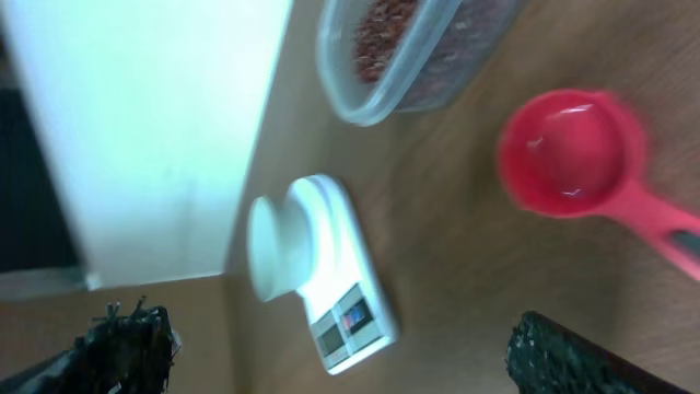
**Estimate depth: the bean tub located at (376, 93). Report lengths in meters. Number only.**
0.216

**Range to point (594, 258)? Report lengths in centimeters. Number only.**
17.7

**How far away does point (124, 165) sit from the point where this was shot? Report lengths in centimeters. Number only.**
74.2

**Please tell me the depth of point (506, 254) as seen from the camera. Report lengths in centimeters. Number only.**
22.2

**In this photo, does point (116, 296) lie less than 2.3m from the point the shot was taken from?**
yes

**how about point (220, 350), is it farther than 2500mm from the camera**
no

